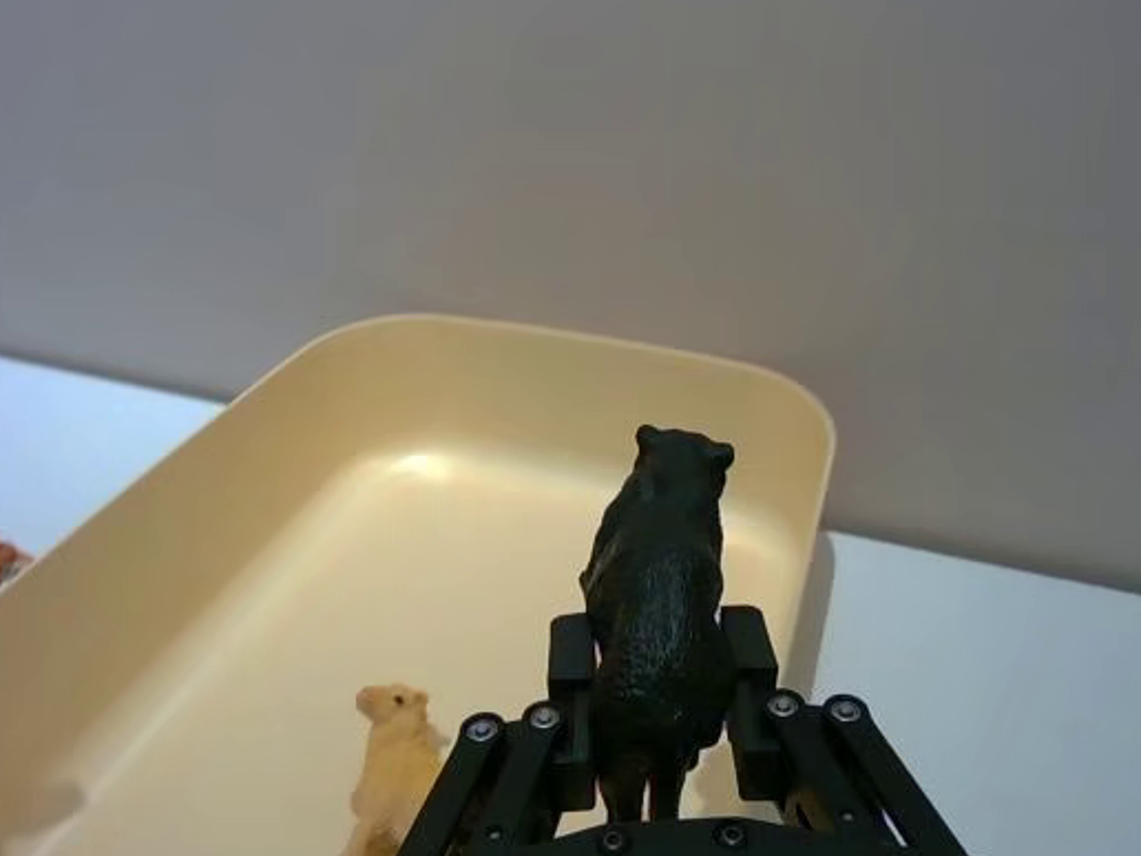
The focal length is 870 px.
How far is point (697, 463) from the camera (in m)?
0.181
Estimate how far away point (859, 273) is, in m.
0.334
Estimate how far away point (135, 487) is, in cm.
32.9
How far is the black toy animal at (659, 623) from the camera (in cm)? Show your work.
Physical size ~ 2.4 cm
Edges: (589, 623), (717, 623)
Apparent size = 717 - 589 = 128 px
Depth = focal length * physical size / apparent size = 870 * 2.4 / 128 = 16.3 cm
